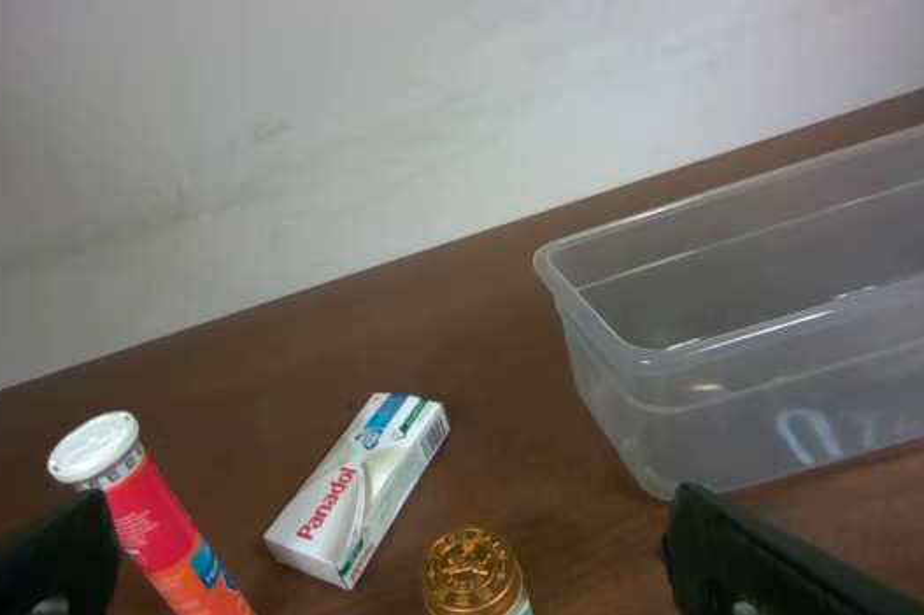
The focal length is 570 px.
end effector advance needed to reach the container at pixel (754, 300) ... 25 centimeters
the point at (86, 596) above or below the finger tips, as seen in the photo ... Below
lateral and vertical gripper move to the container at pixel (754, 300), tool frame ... Right by 23 centimeters; down by 8 centimeters
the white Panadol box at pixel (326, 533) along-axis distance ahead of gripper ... 14 centimeters
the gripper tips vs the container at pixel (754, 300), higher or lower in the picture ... Lower
